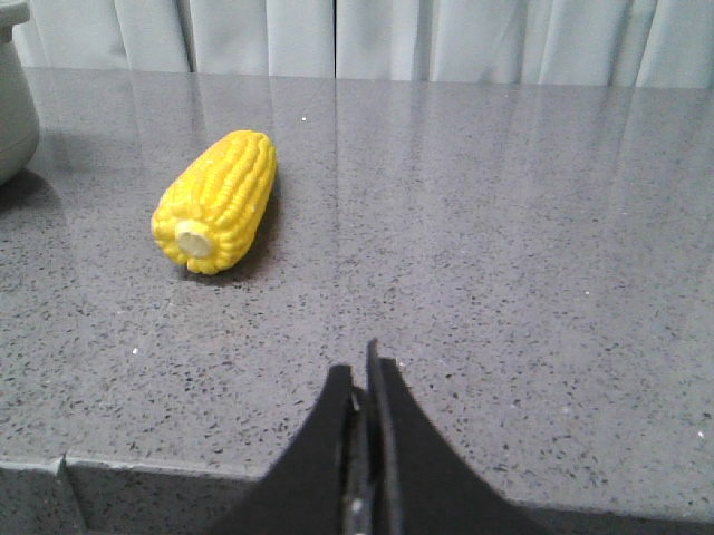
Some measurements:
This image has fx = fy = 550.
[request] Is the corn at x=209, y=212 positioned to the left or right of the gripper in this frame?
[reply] I'd say left.
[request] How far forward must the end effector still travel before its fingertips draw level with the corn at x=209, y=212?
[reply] It's 0.162 meters.
